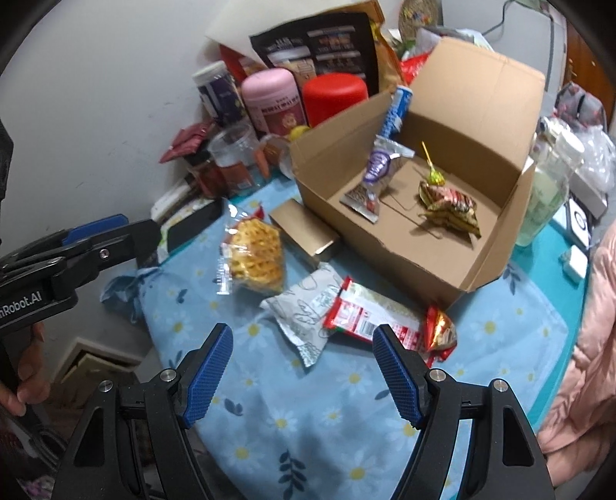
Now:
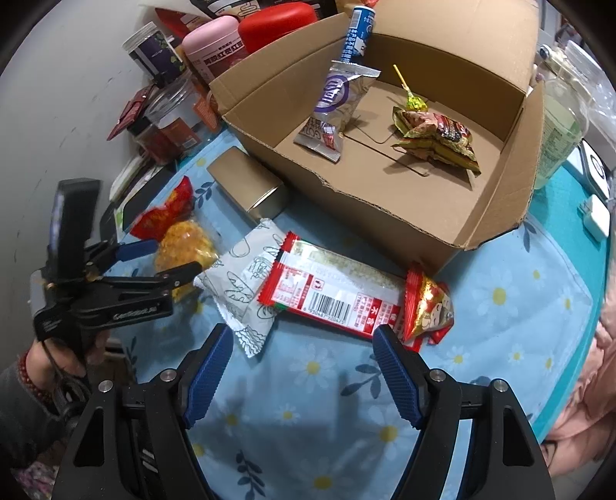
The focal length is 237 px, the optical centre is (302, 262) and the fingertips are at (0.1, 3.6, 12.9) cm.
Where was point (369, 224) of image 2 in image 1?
[400, 272]
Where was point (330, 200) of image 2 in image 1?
[371, 251]
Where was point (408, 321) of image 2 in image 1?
[428, 339]
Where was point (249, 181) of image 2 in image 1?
[309, 230]
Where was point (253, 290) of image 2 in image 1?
[320, 315]
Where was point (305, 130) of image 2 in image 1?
[351, 193]
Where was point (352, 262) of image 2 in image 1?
[388, 300]
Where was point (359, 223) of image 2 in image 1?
[392, 270]
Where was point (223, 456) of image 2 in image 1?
[267, 456]
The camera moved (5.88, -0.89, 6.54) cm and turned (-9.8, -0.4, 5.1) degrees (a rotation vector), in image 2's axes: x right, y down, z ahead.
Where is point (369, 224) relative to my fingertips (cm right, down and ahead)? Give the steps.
Match in image 1: (400, 272)
Lens distortion: too large to triangulate
Depth by eye ≈ 15.9 cm
Right of the camera ≈ 4.7 cm
Down from the camera ≈ -2.6 cm
Offset = (right, down, depth) − fingertips = (4.7, -2.6, 15.9) − (0.1, 3.6, 12.9) = (4.6, -6.2, 3.0) cm
Between the fingers? no
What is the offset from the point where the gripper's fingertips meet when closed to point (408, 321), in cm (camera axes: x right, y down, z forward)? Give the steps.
Match in image 1: (428, 339)
Lens distortion: too large to triangulate
Depth by eye ≈ 13.7 cm
Right of the camera ≈ 6.7 cm
Down from the camera ≈ 3.8 cm
Offset = (right, down, depth) − fingertips = (6.7, 3.8, 13.7) − (0.1, 3.6, 12.9) = (6.6, 0.2, 0.8) cm
Between the fingers? no
